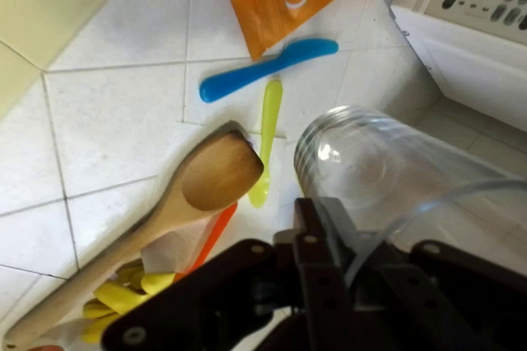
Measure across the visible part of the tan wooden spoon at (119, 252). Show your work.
Actual size ~ 30.7 cm
Edge pixels: (4, 346), (250, 146)
Apparent size = sqrt((250 - 4)**2 + (346 - 146)**2) = 317 px
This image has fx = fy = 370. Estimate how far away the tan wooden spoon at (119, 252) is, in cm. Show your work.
Distance from the camera = focal length * actual size / apparent size = 370 * 30.7 / 317 = 35.8 cm
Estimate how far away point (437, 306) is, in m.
0.088
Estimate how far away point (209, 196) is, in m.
0.380
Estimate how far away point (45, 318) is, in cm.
35.8
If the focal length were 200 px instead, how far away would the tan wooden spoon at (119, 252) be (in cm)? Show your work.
Distance from the camera = focal length * actual size / apparent size = 200 * 30.7 / 317 = 19.4 cm
